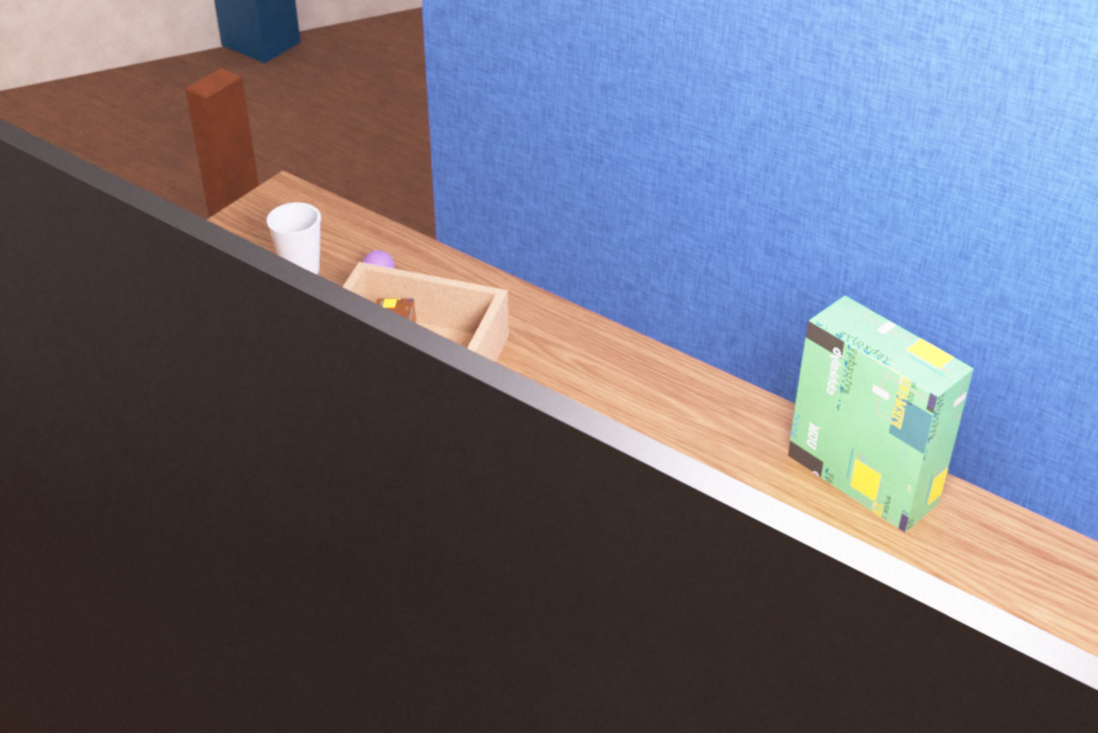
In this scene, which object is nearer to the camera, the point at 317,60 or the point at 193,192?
the point at 193,192

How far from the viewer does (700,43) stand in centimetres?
202.1

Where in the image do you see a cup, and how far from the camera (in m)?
(297, 234), 1.911 m

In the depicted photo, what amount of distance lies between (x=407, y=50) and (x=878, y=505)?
9.725ft

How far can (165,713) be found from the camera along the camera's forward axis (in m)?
1.669

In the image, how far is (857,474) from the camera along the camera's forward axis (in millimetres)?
1646

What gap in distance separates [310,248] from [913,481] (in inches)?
33.12

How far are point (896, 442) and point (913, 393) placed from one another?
0.075 m

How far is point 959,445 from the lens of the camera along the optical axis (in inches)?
84.06

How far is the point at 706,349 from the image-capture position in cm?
234.6

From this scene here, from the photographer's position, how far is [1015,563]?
5.250 ft

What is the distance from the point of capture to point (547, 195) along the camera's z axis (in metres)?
2.372

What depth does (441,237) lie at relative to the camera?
8.523 feet

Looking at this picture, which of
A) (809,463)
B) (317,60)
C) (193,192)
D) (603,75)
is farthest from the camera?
(317,60)

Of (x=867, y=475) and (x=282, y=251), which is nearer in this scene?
(x=867, y=475)

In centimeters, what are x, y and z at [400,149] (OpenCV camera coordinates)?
(-39.5, -57.4, 389.4)

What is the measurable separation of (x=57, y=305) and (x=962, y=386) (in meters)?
0.901

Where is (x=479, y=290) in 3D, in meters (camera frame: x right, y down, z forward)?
(-0.086, -0.095, 1.838)
